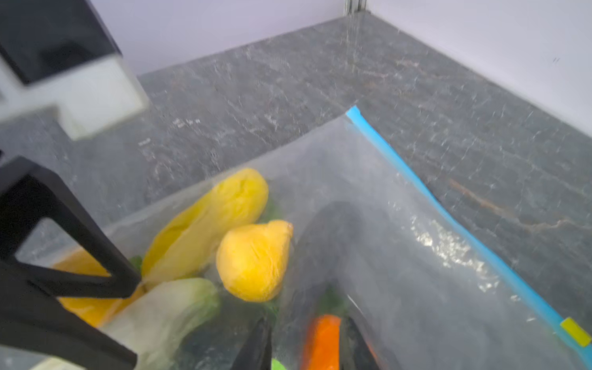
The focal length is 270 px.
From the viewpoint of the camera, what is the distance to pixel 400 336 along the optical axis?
198 millimetres

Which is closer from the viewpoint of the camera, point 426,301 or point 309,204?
point 426,301

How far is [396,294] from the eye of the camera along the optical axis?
0.708 feet

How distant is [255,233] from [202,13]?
460 millimetres

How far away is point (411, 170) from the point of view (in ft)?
0.955

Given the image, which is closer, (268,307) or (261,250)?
(261,250)

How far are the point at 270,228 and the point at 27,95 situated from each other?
0.461ft

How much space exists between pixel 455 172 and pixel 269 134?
219mm

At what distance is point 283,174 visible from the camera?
299mm

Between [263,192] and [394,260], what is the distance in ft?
0.422

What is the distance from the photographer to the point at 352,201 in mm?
272

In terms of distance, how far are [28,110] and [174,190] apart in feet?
0.682

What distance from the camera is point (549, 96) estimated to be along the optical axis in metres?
0.357

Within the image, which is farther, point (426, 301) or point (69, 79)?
point (426, 301)

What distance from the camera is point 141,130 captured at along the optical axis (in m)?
0.359

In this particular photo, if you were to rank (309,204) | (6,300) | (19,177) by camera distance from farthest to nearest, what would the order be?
1. (309,204)
2. (19,177)
3. (6,300)

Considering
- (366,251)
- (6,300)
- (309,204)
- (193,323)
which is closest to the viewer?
(6,300)

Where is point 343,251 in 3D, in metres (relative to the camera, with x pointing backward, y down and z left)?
(-0.241, 0.056, -0.044)

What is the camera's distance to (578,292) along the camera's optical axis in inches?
8.17

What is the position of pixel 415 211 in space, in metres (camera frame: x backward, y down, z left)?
(-0.261, 0.024, -0.118)

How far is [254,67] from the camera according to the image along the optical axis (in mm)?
441

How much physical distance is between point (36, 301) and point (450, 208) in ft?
0.967

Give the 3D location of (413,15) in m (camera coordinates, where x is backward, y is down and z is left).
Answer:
(-0.497, -0.304, -0.224)
